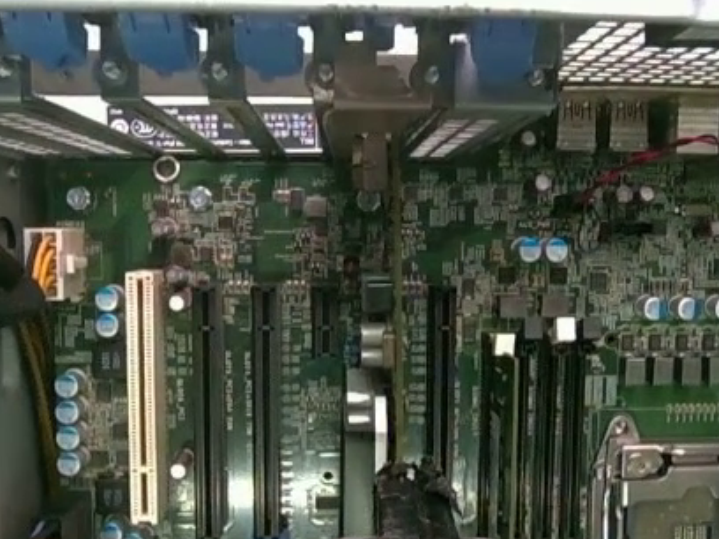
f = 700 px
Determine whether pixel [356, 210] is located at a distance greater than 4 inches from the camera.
Yes.
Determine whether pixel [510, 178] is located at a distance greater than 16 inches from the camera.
No.
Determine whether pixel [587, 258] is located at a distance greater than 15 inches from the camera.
No.
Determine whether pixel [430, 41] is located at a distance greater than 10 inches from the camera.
No.
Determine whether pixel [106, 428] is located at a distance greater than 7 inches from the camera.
Yes.
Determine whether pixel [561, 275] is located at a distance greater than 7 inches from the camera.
Yes.
